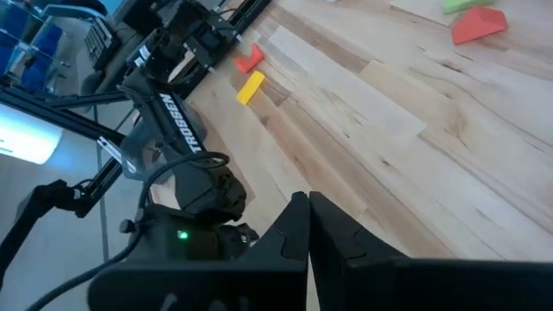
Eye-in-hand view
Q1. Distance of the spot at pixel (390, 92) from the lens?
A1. 417 millimeters

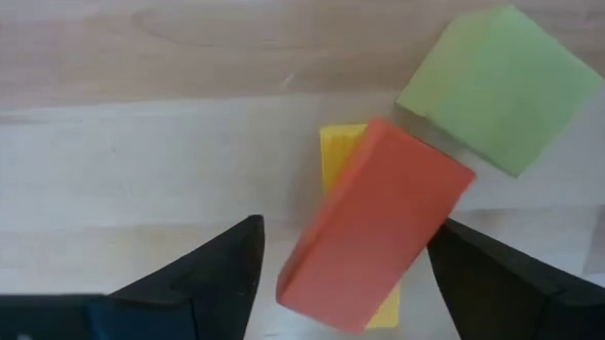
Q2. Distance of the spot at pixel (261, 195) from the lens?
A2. 123 millimeters

